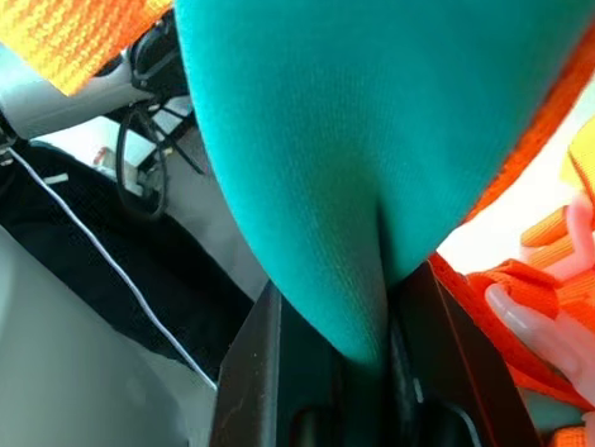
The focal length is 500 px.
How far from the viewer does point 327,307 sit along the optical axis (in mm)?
63

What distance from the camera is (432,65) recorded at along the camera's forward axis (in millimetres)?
58

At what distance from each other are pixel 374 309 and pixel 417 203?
0.049 feet

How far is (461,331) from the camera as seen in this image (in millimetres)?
65

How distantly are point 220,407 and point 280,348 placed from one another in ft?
0.034

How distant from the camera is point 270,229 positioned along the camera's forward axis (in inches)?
2.37

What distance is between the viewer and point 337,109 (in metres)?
0.057

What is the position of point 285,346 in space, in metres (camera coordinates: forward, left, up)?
(0.061, 0.001, -0.015)

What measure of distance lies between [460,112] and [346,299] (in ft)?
0.089

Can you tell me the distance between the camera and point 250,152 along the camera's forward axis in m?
0.057

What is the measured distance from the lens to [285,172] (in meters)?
0.058

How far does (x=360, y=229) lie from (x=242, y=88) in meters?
0.022

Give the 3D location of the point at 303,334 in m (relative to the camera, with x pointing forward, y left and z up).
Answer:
(0.063, -0.001, -0.014)

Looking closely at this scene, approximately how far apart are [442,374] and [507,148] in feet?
0.096

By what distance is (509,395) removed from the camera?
62 mm

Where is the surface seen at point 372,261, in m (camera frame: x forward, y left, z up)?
(0.064, -0.010, -0.005)

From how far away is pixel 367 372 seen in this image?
0.221 feet
